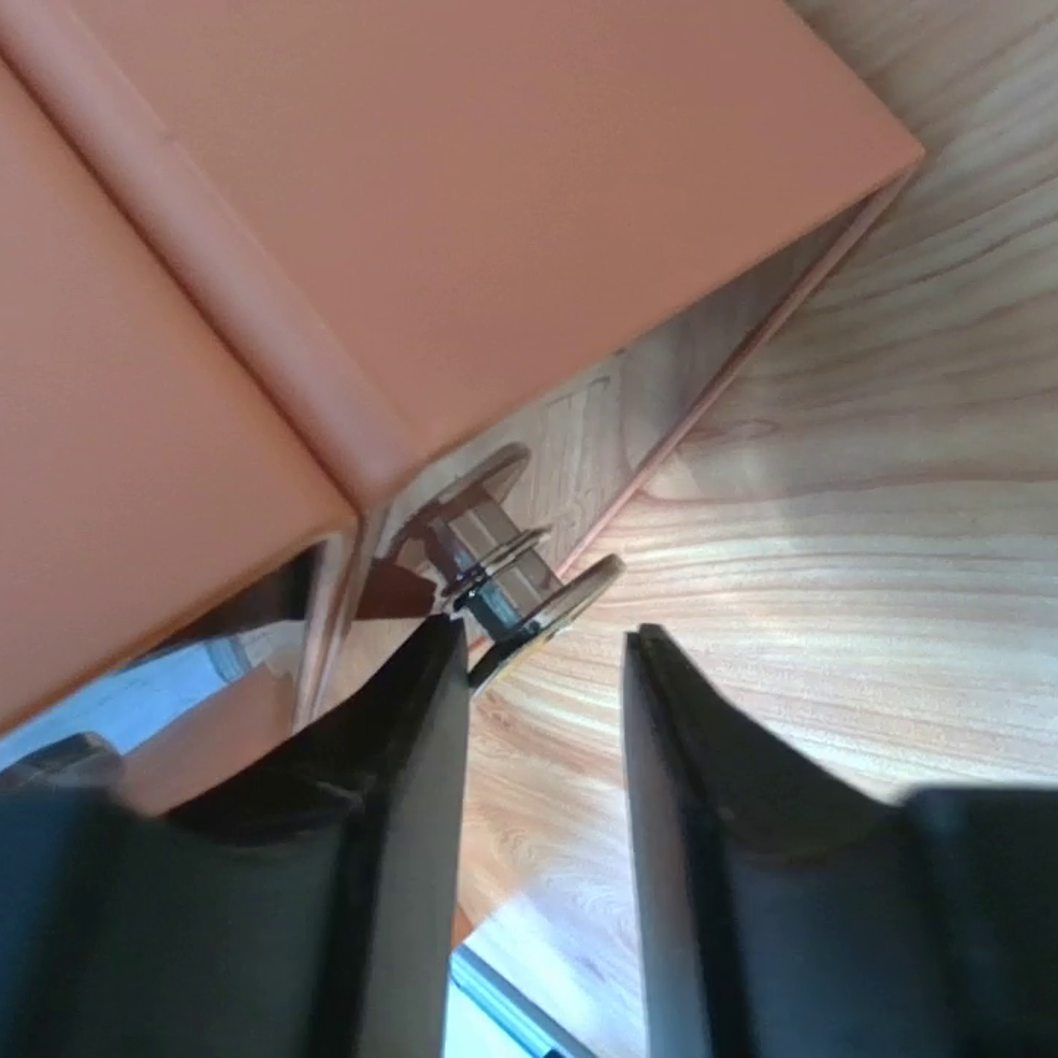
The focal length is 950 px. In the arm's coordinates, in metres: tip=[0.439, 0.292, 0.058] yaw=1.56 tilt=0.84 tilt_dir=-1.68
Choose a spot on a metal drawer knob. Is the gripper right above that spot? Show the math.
Metal drawer knob: at (523, 582)
Where the gripper would land: (718, 514)
Error right in the image: about 0.001 m
Error up in the image: about 0.017 m (as if seen from straight overhead; perspective puts the point's pixel below the landing spot)
Image right, in the arm's axes = (cos(yaw), sin(yaw)) = (cos(1.56), sin(1.56)) = (0.011, 1.000)
Image up, in the arm's axes = (-sin(yaw), cos(yaw)) = (-1.000, 0.011)
Move = error right * image right + error up * image up = 0.001 * (0.011, 1.000) + 0.017 * (-1.000, 0.011) = (-0.017, 0.001) m
Target = tip + move = (0.439, 0.292) + (-0.017, 0.001) = (0.422, 0.293) m
Length of the move = sqrt((-0.017)^2 + 0.001^2) = 0.017 m
Lined up (within 0.02 m)? 0.017 < 0.02, so yes
